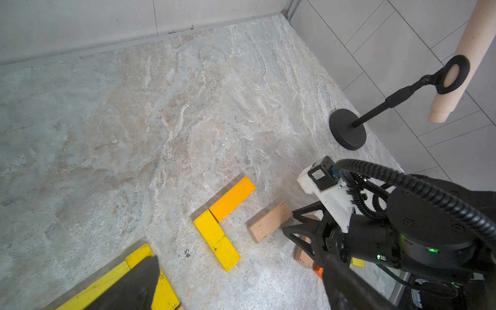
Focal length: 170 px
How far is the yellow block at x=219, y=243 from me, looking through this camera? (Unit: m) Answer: Around 0.269 m.
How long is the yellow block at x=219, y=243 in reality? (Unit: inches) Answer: Probably 3.5 in.
